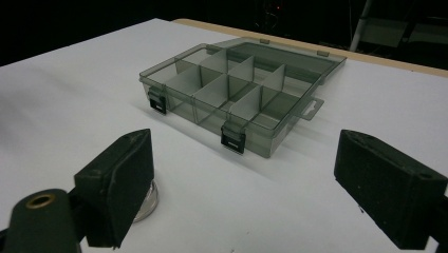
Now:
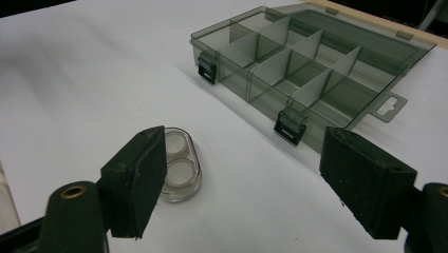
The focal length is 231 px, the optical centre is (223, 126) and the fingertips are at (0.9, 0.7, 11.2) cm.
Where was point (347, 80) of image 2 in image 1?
[281, 94]
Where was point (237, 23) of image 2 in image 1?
[181, 60]
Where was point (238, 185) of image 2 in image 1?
[192, 196]
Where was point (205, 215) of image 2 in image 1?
[163, 229]
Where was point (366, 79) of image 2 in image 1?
[296, 91]
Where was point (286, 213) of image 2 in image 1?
[238, 213]
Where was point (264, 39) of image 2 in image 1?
[205, 69]
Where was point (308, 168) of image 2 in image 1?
[255, 171]
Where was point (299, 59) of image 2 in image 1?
[237, 82]
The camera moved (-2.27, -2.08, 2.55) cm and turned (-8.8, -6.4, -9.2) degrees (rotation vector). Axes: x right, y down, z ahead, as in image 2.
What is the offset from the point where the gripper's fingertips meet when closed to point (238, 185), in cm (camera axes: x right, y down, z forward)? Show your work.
Same point in image 1: (192, 196)
Lens distortion: small
Without the rotation = (192, 196) rotated by (8.8, 6.4, 9.2) degrees = (211, 155)
Parallax in y = 155 - 185 = -30 px
Pixels from centre = 155 - 126 = 29 px
Depth = (focal length × move down - pixels from centre × move ahead) / parallax = (231 × (-2.08) - 29 × 2.55) / (-30) = (-480.48 - 73.95) / (-30) = -554.43 / (-30) = 18.5 cm
Right of the camera = (x - centre x) × depth / focal length = (238 - 223) × 18.5 / 231 = 1.2 cm
Down from the camera = (y - centre y) × depth / focal length = (185 - 126) × 18.5 / 231 = 4.7 cm
From the fingertips = (right, down, depth) - fingertips = (1.2, 4.7, 18.5) - (0.9, 0.7, 11.2) = (0.3, 4.0, 7.3) cm
Between the fingers? no
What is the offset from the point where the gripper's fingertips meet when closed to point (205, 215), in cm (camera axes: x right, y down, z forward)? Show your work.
Same point in image 1: (163, 229)
Lens distortion: small
Without the rotation = (163, 229) rotated by (8.8, 6.4, 9.2) degrees = (180, 179)
Parallax in y = 179 - 215 = -36 px
Pixels from centre = 179 - 126 = 53 px
Depth = (focal length × move down - pixels from centre × move ahead) / parallax = (231 × (-2.08) - 53 × 2.55) / (-36) = (-480.48 - 135.15) / (-36) = -615.63 / (-36) = 17.1 cm
Right of the camera = (x - centre x) × depth / focal length = (205 - 223) × 17.1 / 231 = -1.3 cm
Down from the camera = (y - centre y) × depth / focal length = (215 - 126) × 17.1 / 231 = 6.6 cm
From the fingertips = (right, down, depth) - fingertips = (-1.3, 6.6, 17.1) - (0.9, 0.7, 11.2) = (-2.2, 5.9, 5.9) cm
Between the fingers? no
